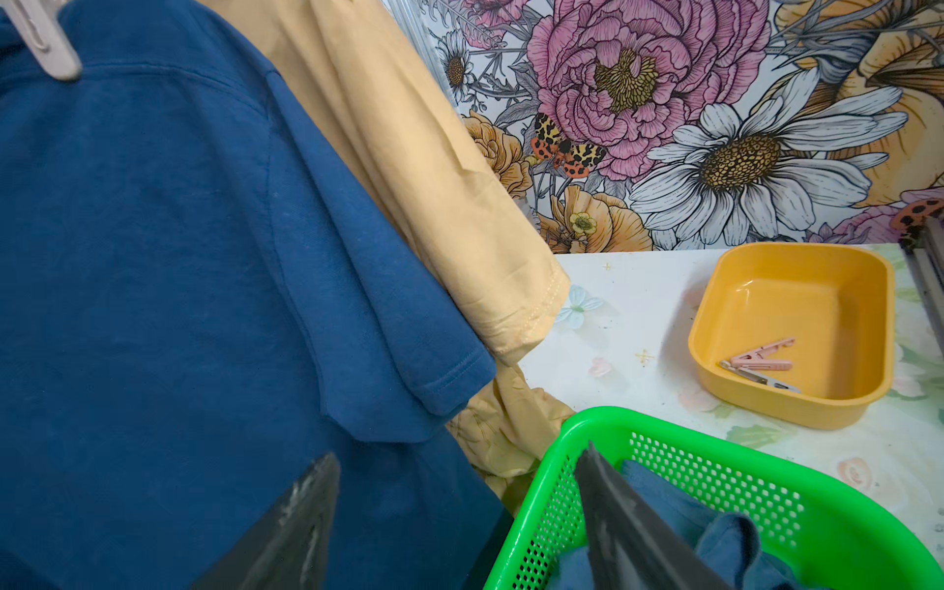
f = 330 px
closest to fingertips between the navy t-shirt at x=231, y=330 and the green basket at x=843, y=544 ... navy t-shirt
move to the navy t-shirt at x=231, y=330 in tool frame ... left by 15.5 cm, then down by 3.7 cm, then forward by 12.3 cm
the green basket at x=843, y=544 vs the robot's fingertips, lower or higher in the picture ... lower
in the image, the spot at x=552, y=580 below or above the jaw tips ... below
